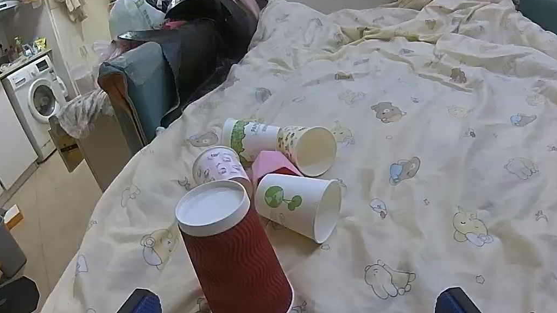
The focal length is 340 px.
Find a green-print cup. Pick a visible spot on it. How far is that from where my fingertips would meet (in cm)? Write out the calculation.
Where the fingertips would meet: pixel (300, 288), depth ≈ 12.9 cm
Green-print cup: pixel (303, 205), depth ≈ 34.3 cm
Forward = object depth - fingertip depth = 34.3 - 12.9 = 21.4 cm
Right of the fingertips ≈ 0.5 cm
Down from the fingertips ≈ -2.8 cm
Total distance = sqrt(forward^2 + right^2 + down^2) = sqrt(21.4^2 + 0.5^2 + (-2.8)^2) = 21.6 cm
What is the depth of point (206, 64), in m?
0.94
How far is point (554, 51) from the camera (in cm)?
65.6
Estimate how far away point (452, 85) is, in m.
0.65
